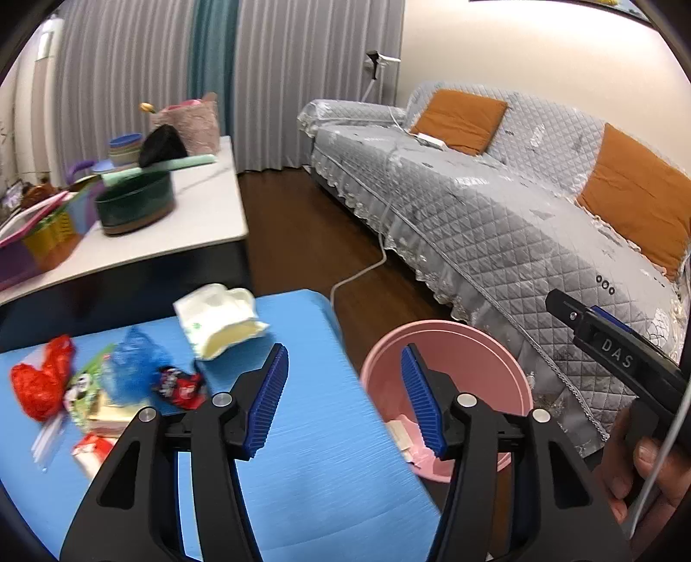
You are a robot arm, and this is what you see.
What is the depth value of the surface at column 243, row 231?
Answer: around 30 cm
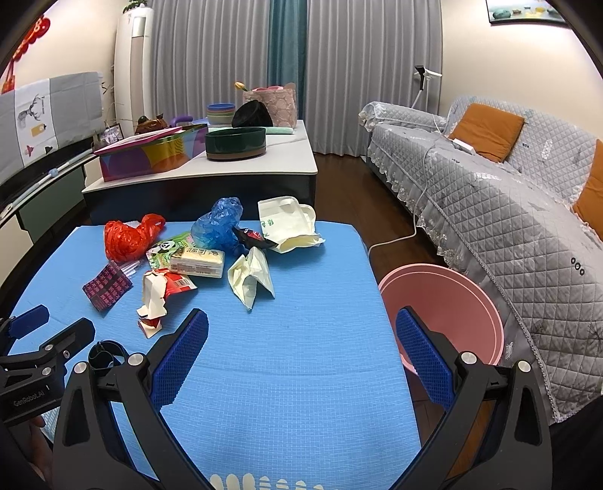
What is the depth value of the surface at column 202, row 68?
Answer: around 154 cm
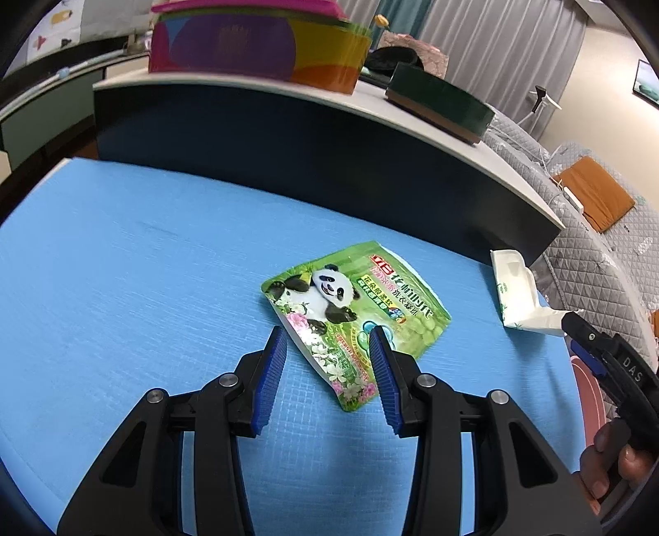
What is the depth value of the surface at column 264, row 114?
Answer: around 17 cm
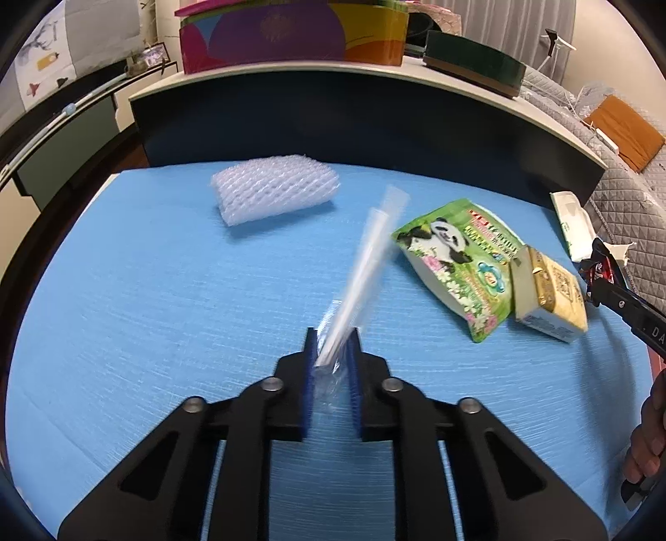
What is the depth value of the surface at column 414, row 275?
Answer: around 16 cm
